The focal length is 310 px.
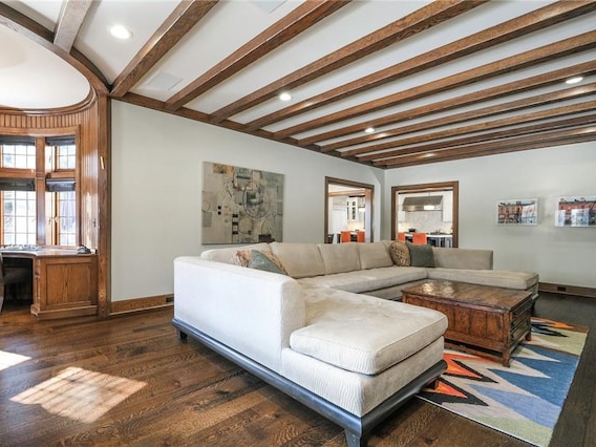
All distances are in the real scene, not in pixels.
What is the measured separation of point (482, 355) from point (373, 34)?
9.10 feet

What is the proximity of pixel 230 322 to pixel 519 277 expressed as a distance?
358cm

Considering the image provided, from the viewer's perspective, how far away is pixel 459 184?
6.50 m

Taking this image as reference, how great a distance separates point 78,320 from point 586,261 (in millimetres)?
7337

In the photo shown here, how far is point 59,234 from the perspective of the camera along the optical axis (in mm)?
4447

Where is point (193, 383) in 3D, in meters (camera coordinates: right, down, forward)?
(-0.71, 1.08, 2.06)

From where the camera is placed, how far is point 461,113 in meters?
4.11

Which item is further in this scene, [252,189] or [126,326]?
[252,189]

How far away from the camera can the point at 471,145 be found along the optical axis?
5660 mm

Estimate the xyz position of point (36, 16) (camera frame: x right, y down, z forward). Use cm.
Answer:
(-199, -157, 228)

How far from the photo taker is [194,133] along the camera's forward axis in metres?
4.24

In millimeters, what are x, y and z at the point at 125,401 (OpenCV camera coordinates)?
(-1044, 1073, 1827)

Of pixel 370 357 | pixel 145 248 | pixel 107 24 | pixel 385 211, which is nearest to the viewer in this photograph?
pixel 370 357

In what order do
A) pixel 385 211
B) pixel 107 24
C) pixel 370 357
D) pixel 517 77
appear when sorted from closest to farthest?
pixel 370 357
pixel 107 24
pixel 517 77
pixel 385 211

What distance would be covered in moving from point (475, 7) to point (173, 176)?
3537mm

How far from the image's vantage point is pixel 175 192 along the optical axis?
4042 mm

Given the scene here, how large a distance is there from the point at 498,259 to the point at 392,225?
229 centimetres

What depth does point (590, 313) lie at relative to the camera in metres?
4.04

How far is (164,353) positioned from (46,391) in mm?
791

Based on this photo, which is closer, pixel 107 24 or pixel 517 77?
pixel 107 24

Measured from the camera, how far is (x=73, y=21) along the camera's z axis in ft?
7.31

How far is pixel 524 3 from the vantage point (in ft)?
7.06

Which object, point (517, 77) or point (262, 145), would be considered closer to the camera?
point (517, 77)
